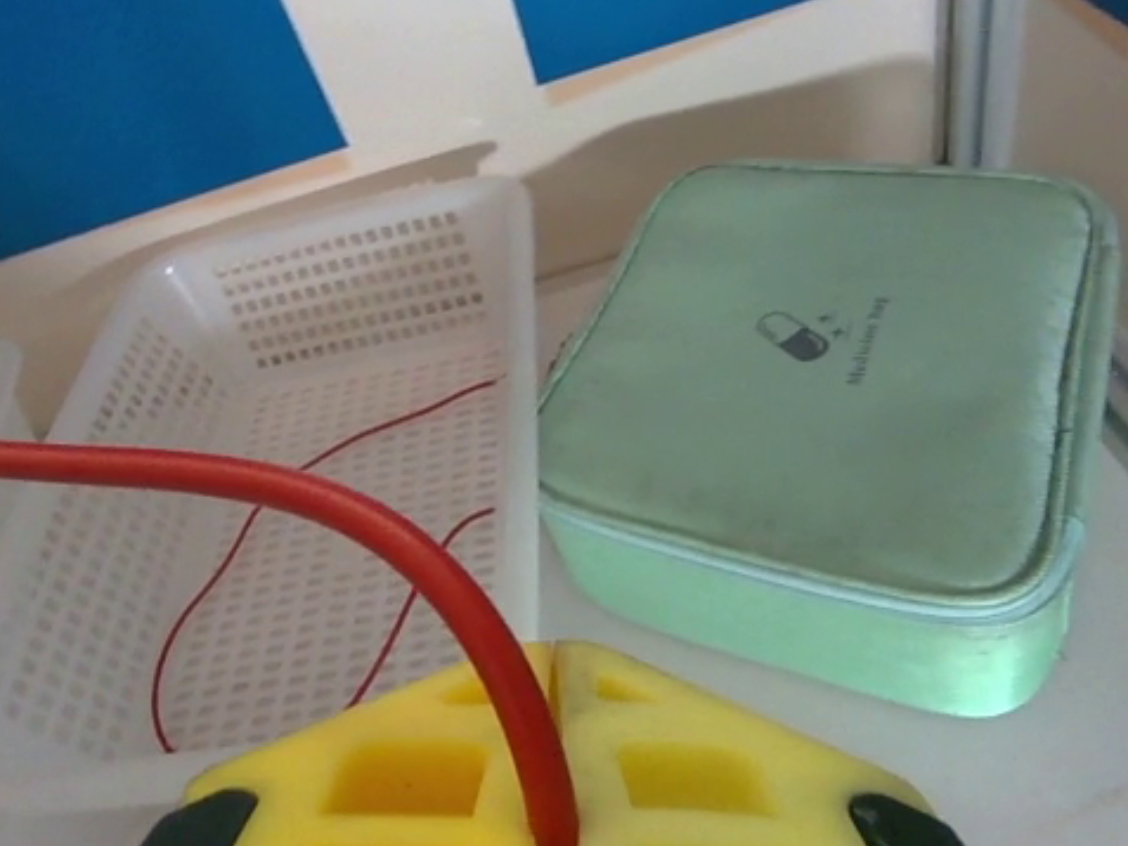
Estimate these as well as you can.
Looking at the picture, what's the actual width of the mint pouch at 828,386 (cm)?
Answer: 22.8 cm.
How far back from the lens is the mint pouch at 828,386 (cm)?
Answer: 40.4 cm.
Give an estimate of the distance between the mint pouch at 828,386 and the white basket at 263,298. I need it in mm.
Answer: 365 mm.
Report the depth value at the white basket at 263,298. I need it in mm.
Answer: 599 mm.
